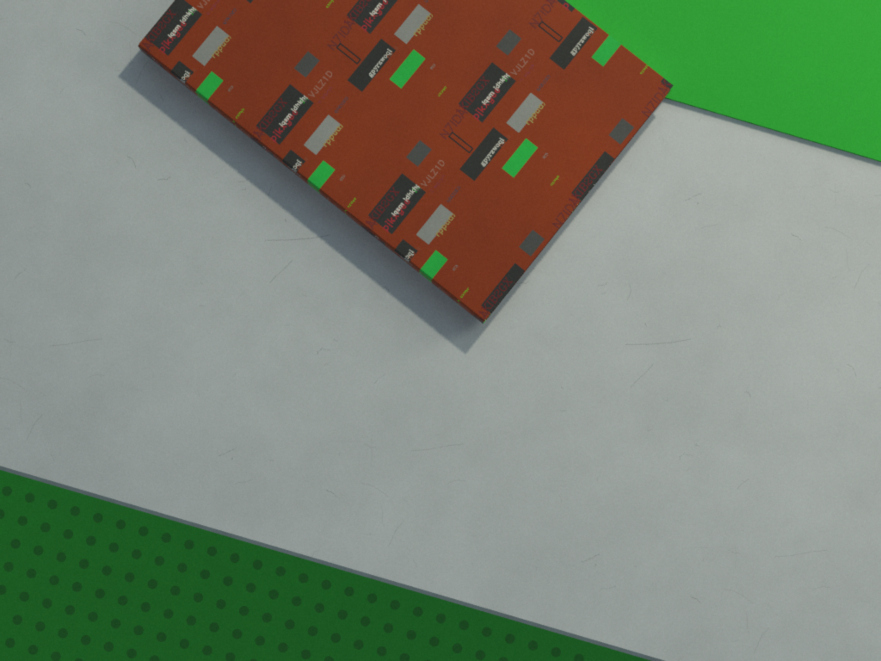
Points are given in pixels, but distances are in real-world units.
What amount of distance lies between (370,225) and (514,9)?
0.13 metres

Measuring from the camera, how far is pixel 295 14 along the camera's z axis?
3.053 feet

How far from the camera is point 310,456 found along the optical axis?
0.93 metres

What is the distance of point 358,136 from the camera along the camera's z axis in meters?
0.93

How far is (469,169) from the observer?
36.40 inches

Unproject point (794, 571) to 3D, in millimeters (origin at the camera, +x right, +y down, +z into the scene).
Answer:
(172, 117, 924)

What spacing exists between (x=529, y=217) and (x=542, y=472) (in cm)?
12.5

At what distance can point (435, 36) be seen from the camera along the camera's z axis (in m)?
0.93

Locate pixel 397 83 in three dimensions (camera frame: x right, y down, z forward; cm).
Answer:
(-2.1, -12.0, 92.8)

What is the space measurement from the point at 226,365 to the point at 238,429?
32 millimetres

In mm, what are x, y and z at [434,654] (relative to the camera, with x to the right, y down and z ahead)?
(-4, 261, 1529)

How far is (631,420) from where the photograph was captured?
0.93m

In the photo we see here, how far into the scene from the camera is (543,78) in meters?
0.93

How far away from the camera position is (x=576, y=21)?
930 mm

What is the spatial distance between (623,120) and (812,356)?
14.9 cm

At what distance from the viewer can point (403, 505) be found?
0.93m

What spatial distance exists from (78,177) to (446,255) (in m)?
0.19
